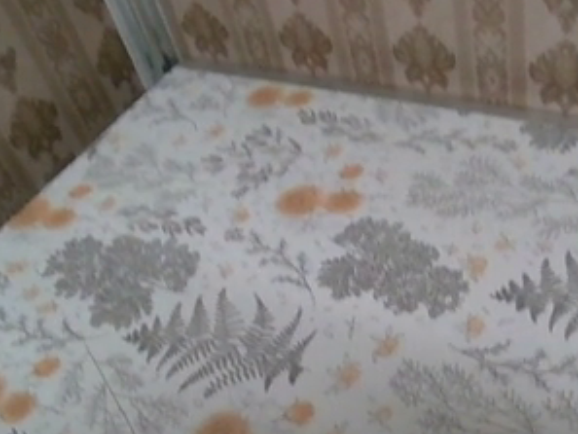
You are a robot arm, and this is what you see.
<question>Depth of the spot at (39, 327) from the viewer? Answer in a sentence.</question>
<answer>As far as I can tell, the spot at (39, 327) is 64.3 cm from the camera.</answer>
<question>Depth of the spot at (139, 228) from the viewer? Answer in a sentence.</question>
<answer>As far as I can tell, the spot at (139, 228) is 70.9 cm from the camera.</answer>
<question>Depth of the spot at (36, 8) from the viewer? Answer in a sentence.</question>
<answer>As far as I can tell, the spot at (36, 8) is 83.7 cm from the camera.</answer>
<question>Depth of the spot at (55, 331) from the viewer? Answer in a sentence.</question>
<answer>As far as I can tell, the spot at (55, 331) is 63.4 cm from the camera.</answer>
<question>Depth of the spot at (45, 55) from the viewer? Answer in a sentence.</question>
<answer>As far as I can tell, the spot at (45, 55) is 85.6 cm from the camera.</answer>
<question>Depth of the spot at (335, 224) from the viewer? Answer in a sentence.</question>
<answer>As far as I can tell, the spot at (335, 224) is 64.2 cm from the camera.</answer>
